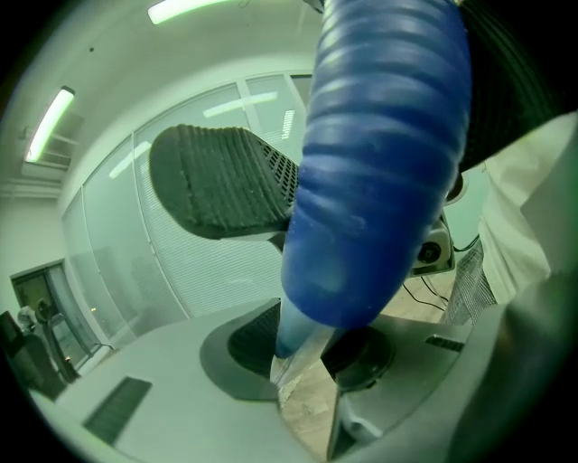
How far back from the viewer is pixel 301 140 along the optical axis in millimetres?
1047

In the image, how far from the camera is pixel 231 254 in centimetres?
106.1

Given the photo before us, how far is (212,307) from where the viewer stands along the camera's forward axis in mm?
1085

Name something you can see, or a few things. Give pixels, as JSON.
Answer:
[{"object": "blue grip", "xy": [380, 164]}]

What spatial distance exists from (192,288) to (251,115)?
1.640m

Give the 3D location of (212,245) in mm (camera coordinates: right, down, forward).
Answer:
(-649, 120, 1030)

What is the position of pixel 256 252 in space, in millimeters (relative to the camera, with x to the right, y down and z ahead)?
(-290, 179, 1089)

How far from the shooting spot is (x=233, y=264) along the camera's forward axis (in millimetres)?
1071

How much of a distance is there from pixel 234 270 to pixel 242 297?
26.2 centimetres

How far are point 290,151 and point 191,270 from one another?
1.343m

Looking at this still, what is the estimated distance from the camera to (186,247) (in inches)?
39.05

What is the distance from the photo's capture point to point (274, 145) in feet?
3.336

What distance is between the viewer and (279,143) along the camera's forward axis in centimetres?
102.2

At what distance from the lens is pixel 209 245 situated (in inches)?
40.35

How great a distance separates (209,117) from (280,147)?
73.7cm
